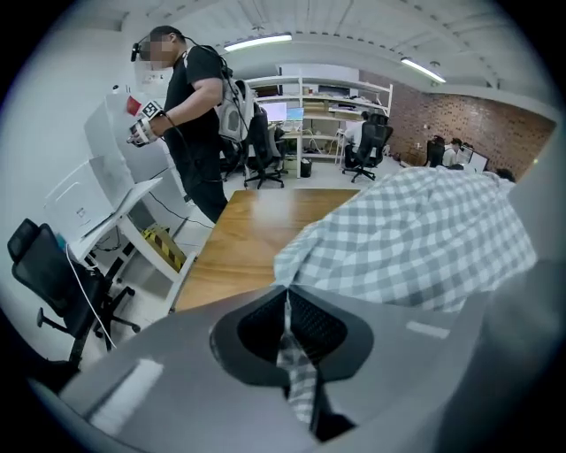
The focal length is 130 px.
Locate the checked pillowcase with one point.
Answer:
(416, 234)

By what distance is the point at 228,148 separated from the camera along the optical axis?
2.744 metres
